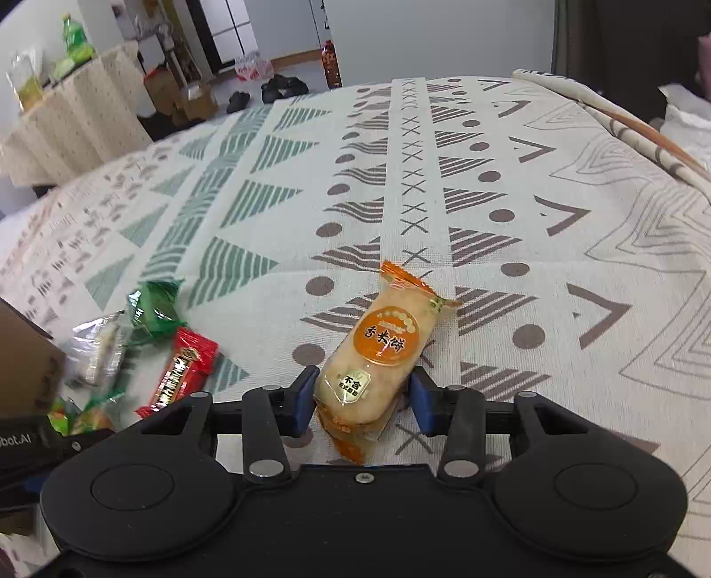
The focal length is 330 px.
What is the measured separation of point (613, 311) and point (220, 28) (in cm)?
340.7

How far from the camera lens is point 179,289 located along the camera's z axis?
0.735 feet

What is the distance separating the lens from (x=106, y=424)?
5.42 inches

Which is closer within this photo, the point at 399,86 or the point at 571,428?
the point at 571,428

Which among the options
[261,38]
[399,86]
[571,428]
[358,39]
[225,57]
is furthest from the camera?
[225,57]

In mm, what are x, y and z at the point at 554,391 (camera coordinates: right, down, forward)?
(90, 48, 134)

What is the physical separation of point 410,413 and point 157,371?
16.1 cm

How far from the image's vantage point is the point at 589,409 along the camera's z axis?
12.4 centimetres

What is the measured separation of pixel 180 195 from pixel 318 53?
2.317 metres

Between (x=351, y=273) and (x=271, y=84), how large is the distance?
6.092 ft

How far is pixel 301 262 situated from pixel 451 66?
1310 mm

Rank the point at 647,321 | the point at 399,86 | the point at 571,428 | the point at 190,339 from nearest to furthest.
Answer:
the point at 571,428
the point at 647,321
the point at 190,339
the point at 399,86

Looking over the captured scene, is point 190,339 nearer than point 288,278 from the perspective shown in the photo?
Yes

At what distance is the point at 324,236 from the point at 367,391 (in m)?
0.136

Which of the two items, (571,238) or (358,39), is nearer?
(571,238)

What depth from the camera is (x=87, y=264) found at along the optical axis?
28.4cm

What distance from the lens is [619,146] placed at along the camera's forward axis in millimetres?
200

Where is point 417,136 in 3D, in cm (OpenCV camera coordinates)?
(4.9, -14.4, 28.1)

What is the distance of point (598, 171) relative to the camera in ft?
0.653

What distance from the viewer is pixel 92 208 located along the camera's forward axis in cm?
39.4

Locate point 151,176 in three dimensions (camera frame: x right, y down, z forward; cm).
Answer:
(-30.3, -16.4, 38.0)

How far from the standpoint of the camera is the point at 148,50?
1693 millimetres

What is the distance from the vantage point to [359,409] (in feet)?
0.370
